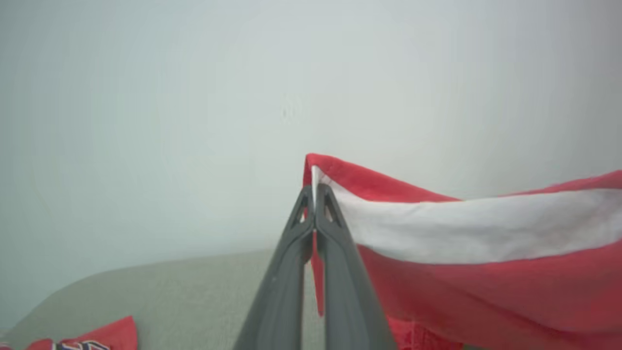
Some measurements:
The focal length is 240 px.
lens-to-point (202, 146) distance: 0.54 m
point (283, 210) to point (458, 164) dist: 0.52 m
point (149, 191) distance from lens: 0.54 m
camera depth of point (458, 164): 0.68 m
